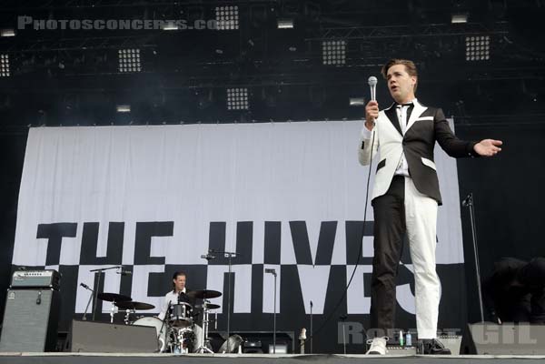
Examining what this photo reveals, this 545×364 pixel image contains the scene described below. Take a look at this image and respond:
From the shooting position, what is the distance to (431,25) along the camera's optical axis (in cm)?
779

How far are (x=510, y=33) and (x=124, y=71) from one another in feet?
15.1

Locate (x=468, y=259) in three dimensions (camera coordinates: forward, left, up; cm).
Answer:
(852, -245, -97)

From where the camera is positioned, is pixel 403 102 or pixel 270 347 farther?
pixel 270 347

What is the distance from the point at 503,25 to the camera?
25.3ft

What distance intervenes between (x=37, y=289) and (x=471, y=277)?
5.74 metres

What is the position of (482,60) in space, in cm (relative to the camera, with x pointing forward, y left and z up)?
(803, -248, 143)

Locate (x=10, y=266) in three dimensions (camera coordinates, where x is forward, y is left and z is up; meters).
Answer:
(8.91, 3.43, -1.10)

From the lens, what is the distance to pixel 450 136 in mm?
3051

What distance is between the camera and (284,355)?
220cm

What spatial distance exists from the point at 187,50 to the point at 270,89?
3.98 feet

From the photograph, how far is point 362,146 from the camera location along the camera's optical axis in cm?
307

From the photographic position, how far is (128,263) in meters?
8.20

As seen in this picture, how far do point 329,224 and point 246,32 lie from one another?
8.07 feet

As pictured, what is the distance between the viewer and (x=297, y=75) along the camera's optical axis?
27.7 feet

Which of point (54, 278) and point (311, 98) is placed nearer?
point (54, 278)

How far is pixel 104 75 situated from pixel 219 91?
1.46 metres

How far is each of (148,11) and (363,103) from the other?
296cm

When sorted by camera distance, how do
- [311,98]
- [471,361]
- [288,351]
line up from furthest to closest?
[311,98]
[288,351]
[471,361]

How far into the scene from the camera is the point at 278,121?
891 cm

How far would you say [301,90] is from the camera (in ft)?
28.8

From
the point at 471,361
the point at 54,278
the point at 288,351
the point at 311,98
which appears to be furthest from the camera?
the point at 311,98

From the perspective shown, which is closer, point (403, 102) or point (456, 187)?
point (403, 102)
